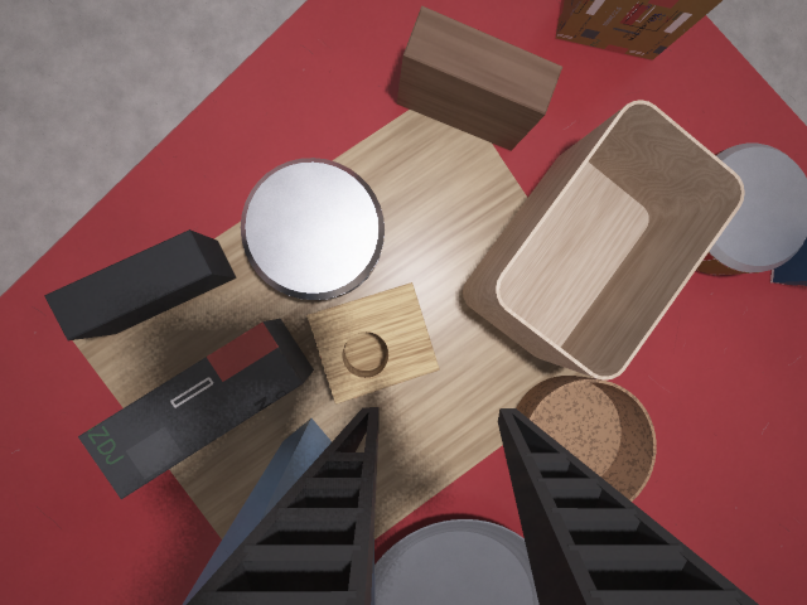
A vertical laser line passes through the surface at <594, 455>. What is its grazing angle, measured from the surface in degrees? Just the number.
90

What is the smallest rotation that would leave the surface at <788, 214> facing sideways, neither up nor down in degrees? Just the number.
90

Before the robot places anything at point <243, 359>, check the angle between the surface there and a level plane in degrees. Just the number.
0

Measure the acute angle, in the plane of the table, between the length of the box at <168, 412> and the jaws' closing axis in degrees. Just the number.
33

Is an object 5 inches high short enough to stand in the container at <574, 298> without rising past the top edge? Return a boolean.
False

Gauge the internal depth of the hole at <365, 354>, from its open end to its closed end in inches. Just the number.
1

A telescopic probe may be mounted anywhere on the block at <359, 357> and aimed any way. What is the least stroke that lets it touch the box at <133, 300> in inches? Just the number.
2

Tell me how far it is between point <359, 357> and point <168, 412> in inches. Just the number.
4

